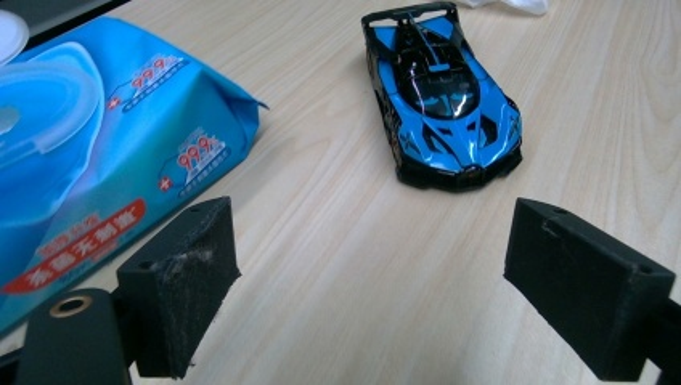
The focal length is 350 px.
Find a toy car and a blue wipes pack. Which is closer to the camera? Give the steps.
Toy car: pixel (452, 124), depth ≈ 18.3 cm
Blue wipes pack: pixel (129, 124), depth ≈ 15.9 cm
Compare the depths: 15.9 < 18.3
Closer to the camera: blue wipes pack
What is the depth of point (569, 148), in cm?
19.2
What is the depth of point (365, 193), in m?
0.188
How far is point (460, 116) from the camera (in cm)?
18.5
